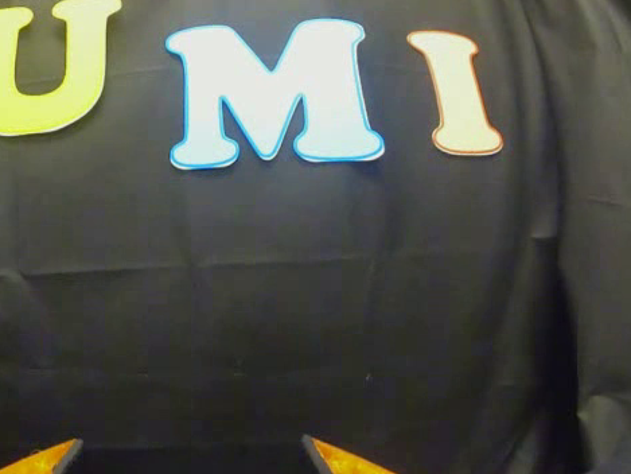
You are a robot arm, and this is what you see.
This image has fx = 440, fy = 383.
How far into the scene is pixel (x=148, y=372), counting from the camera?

26.7 inches

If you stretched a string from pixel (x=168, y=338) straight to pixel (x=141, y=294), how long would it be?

3.9 inches

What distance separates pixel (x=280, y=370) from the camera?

28.7 inches

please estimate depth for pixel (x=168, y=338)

26.9 inches

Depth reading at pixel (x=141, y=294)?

26.4 inches

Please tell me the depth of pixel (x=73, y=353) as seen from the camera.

25.4 inches

